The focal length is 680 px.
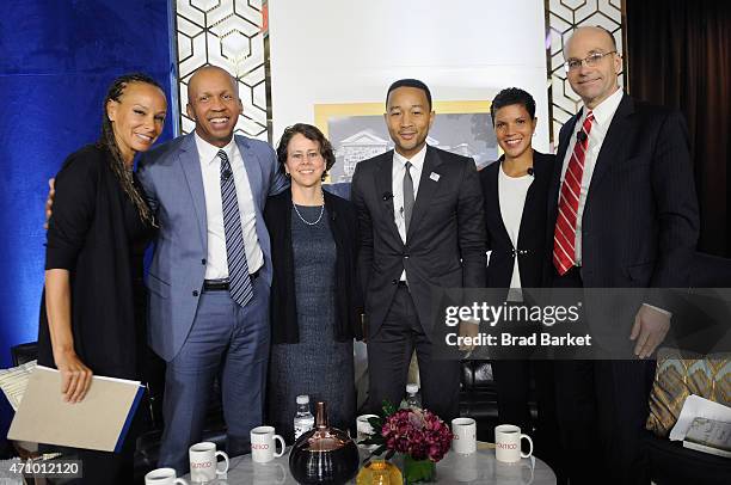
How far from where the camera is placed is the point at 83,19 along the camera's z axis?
14.2 ft

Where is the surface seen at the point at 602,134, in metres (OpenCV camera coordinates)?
(0.83, -0.38, 2.38)

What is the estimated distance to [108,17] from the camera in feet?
14.3

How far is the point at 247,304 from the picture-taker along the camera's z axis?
2.58m

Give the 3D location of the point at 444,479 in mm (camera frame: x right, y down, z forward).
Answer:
(239, 713, 2051)

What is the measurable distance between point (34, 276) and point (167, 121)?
4.25 feet

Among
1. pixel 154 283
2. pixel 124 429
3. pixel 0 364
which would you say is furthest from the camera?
pixel 0 364

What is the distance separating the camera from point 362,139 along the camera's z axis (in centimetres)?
465

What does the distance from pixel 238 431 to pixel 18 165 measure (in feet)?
8.46

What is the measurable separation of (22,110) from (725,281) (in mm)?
4155

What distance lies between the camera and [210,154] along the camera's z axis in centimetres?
264

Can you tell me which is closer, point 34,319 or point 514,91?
point 514,91

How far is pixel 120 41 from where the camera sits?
4.39 metres

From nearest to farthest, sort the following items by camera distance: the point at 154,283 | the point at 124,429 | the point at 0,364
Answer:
1. the point at 124,429
2. the point at 154,283
3. the point at 0,364

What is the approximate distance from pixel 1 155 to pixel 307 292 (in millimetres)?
2581

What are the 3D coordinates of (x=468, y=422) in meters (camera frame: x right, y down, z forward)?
(0.34, 0.60, 2.27)

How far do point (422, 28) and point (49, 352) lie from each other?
331 centimetres

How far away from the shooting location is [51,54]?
4309 mm

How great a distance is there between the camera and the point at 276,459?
229 cm

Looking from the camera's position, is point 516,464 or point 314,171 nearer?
point 516,464

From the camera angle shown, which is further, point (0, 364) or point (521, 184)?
point (0, 364)

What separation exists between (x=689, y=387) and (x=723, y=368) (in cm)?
16

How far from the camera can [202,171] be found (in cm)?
262
